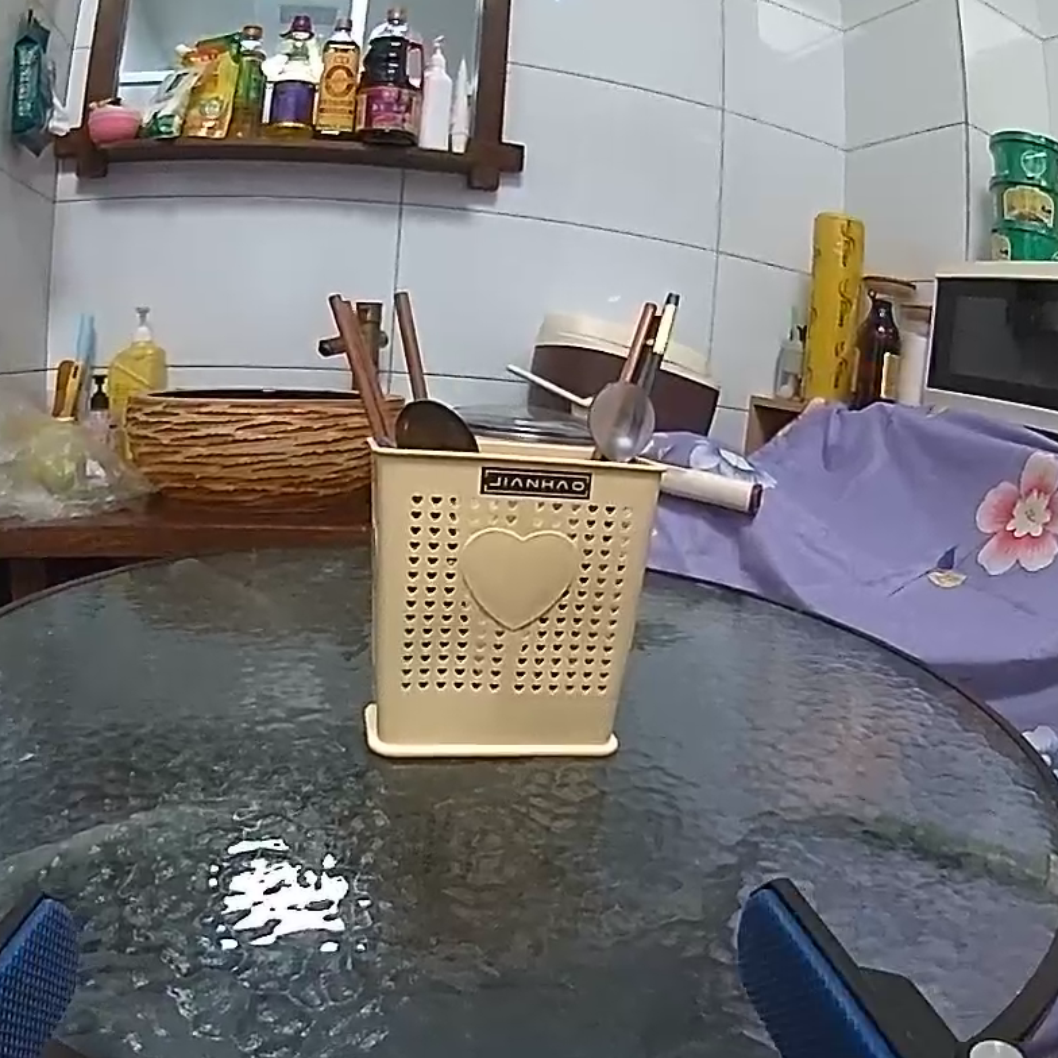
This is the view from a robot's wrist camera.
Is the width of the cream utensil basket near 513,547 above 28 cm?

no

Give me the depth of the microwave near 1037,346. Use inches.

about 32.6 in

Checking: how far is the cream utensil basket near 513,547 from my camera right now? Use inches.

about 15.3 in

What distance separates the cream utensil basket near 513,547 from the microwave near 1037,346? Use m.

about 0.988 m

